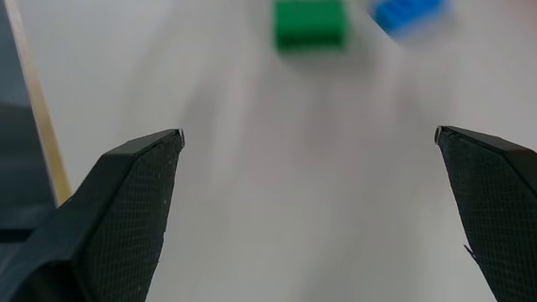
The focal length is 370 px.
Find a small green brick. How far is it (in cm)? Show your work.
Location: (310, 23)
Edge pixels: (273, 24), (347, 20)
Size in pixels = sqrt((347 - 273)^2 + (24 - 20)^2) = 74 px
Physical size: about 3.3 cm
Distance from the camera = focal length * physical size / size in pixels = 370 * 3.3 / 74 = 16.5 cm
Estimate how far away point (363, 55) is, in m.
0.18
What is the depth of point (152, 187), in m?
0.08
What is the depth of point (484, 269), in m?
0.08
